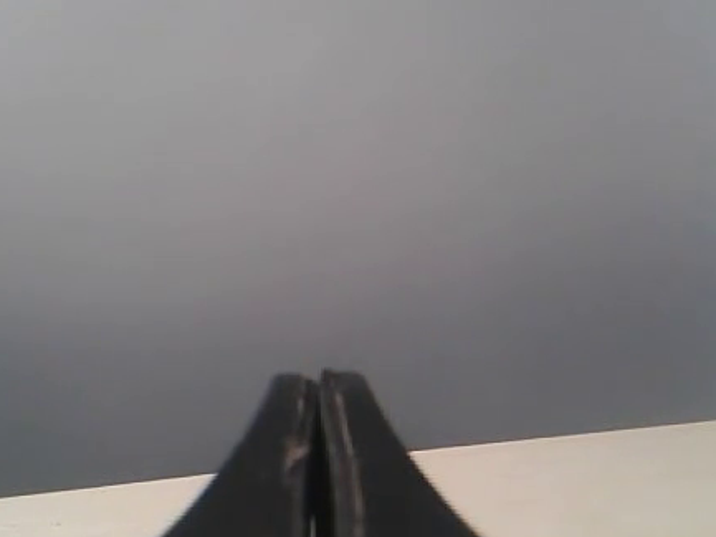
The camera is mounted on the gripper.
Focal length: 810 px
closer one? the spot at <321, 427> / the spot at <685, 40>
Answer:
It looks like the spot at <321, 427> is nearer.
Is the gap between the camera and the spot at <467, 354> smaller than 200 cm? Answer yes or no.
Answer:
yes
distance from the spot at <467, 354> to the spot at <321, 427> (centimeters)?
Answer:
They're about 85.9 cm apart.
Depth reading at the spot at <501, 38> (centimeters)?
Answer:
The depth is 86.8 cm.
